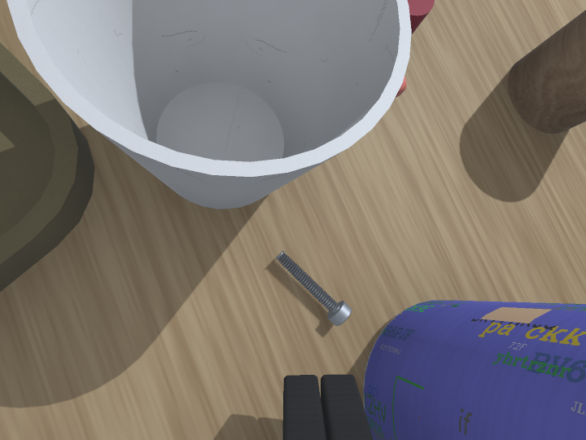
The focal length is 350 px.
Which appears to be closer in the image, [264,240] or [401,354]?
[401,354]

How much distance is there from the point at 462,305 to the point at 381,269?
38 millimetres

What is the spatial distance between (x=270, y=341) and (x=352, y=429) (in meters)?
0.053

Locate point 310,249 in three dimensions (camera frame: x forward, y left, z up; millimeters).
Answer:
(148, -7, -13)

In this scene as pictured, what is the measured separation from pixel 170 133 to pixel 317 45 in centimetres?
6.7

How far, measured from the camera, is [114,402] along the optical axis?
121 millimetres

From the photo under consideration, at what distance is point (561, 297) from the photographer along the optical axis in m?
0.172

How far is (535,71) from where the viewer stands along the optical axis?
175mm

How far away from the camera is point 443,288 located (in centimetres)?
15.9

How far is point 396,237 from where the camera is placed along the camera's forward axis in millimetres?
159

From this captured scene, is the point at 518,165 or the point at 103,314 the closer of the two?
the point at 103,314

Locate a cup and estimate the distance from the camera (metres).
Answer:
(221, 82), 0.150 metres

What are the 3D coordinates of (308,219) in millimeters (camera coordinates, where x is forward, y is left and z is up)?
(151, -7, 0)

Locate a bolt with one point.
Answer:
(334,308)

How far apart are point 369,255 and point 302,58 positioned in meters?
0.085

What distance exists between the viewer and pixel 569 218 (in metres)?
0.184

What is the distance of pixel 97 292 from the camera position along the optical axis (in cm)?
12.7

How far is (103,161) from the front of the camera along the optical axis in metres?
0.137

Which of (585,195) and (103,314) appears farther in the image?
(585,195)
